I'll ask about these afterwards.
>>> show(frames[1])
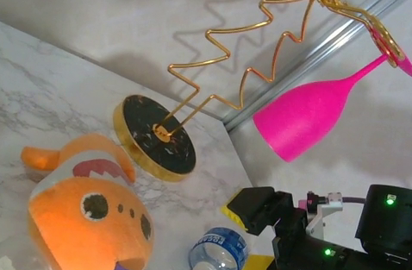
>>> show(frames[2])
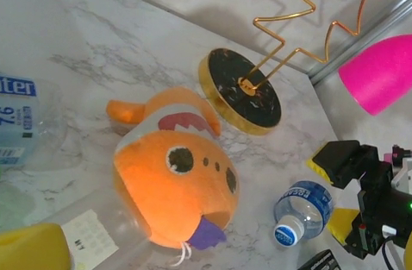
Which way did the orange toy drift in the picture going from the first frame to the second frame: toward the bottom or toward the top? toward the top
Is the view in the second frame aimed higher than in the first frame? no
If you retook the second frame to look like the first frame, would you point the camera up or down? up
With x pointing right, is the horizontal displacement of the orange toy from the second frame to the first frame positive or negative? negative
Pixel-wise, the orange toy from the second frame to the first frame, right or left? left
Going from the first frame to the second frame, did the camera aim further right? no
